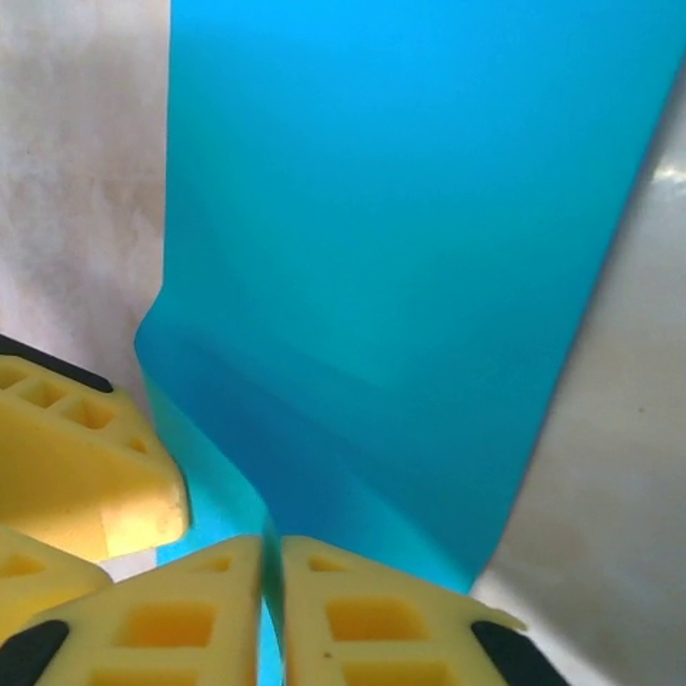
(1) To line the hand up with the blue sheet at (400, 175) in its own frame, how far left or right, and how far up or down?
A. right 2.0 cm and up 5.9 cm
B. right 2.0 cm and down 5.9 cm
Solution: A
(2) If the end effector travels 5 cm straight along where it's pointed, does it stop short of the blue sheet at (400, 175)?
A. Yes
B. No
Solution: B
